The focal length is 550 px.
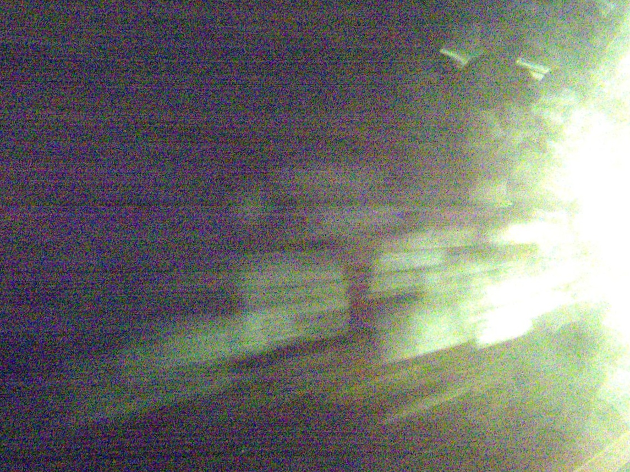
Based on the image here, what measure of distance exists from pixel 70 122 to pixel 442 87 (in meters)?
4.03

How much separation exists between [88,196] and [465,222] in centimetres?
373

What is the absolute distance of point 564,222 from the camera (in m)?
6.99

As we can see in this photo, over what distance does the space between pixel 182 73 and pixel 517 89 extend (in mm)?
4983

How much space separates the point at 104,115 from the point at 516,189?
4795mm

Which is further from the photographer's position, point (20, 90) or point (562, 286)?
point (562, 286)

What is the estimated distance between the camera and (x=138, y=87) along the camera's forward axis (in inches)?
128

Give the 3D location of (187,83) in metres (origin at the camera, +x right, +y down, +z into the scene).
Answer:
(-0.85, -0.98, 3.57)

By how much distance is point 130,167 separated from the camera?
313 cm

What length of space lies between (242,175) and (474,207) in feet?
9.52

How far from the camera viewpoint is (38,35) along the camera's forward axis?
3052 millimetres

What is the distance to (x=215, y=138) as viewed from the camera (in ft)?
12.4

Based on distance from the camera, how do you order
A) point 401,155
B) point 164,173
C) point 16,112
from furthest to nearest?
point 401,155 > point 164,173 > point 16,112

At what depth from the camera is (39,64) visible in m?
2.98

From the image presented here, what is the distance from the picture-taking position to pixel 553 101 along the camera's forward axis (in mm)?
7640

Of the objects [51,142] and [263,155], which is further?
[263,155]

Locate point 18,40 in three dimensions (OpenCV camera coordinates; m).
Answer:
(-1.66, -1.06, 2.95)

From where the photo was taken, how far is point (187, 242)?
11.2 feet

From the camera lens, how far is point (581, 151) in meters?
7.68

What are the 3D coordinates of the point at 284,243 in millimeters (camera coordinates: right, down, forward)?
(-218, 49, 3878)

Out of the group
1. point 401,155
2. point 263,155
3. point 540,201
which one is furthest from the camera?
point 540,201

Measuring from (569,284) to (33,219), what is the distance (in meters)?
6.05

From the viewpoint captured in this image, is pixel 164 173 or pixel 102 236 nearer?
pixel 102 236
